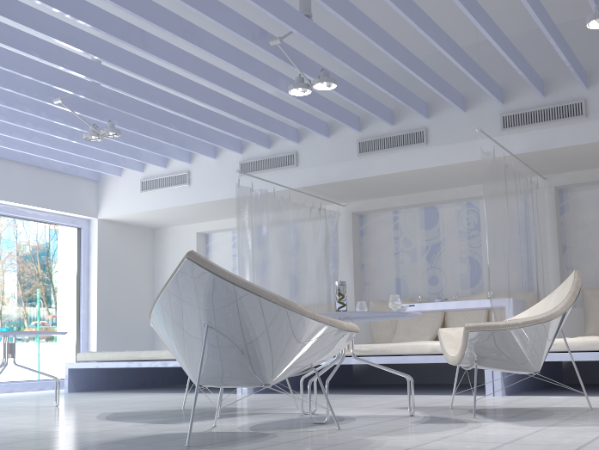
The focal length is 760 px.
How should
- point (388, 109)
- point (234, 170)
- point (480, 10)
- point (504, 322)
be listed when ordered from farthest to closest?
point (234, 170)
point (388, 109)
point (480, 10)
point (504, 322)

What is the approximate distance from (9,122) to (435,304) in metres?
4.11

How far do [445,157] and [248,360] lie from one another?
14.1 feet

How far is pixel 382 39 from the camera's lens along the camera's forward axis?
5428 mm

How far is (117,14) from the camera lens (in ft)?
20.4

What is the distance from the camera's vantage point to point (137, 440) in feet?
10.3

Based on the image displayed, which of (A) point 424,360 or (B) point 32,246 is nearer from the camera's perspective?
(A) point 424,360

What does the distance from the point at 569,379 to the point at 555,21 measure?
3223 millimetres

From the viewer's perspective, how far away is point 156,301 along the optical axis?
320 cm

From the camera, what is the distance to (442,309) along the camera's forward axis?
6.54 metres

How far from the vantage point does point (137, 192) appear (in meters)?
8.87

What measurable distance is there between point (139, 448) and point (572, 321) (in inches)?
210

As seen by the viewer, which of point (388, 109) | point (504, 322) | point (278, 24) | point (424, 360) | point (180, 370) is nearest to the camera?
point (504, 322)

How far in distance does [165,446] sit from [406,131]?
4.84 meters

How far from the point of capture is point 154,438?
3182 mm

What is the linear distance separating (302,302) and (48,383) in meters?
3.10

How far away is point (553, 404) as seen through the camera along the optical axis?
4.50 metres

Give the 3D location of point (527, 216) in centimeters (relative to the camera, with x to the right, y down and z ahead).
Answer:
(201, -7, 674)

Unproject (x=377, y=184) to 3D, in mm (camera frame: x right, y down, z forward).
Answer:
(785, -404, 7672)

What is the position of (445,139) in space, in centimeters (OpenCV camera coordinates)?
(133, -77, 697)

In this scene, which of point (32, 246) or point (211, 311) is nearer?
point (211, 311)

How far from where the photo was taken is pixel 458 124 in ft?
22.7

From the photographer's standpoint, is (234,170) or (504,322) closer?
(504,322)
